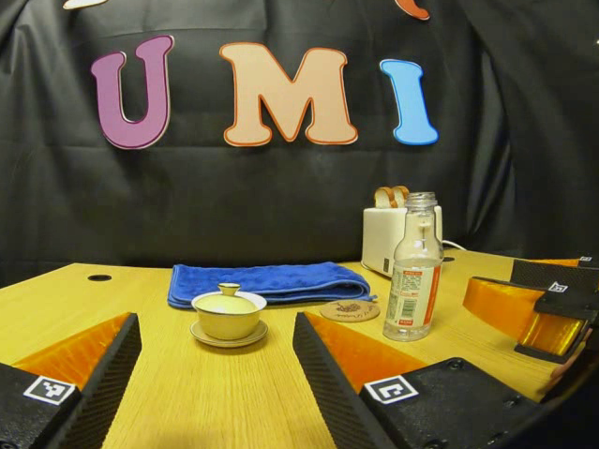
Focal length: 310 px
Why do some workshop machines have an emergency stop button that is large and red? It is made that way so anyone can spot it and hit it quickly when something goes wrong.
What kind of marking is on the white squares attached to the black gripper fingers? They have black-and-white square marker patterns, a bit like simple QR codes.
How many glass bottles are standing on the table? There is one glass bottle on the table.
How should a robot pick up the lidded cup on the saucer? It should grip the cup gently and keep it level so the loose lid doesn't slide off.
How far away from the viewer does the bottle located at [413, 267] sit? Approximately 308 mm.
